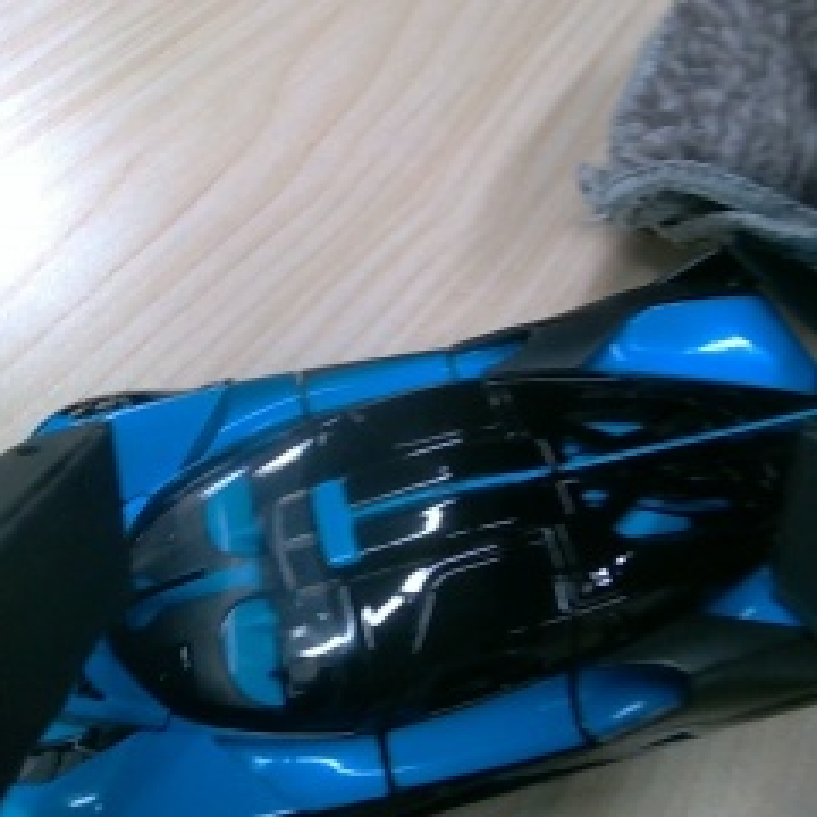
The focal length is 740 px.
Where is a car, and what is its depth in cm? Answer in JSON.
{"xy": [454, 607], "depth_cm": 9.1}
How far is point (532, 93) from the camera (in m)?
0.194
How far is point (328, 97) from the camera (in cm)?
19.1
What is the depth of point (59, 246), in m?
0.162
